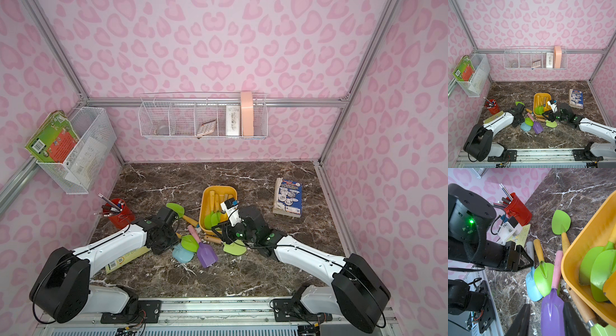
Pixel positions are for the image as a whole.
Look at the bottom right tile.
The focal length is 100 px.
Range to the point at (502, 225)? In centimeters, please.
26.7 cm

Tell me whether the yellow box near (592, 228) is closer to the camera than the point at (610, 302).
no

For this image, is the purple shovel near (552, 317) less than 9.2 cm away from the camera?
no

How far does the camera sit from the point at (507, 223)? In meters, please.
0.271 m

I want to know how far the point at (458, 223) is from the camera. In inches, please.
6.4 in

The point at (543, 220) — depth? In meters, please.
0.429 m

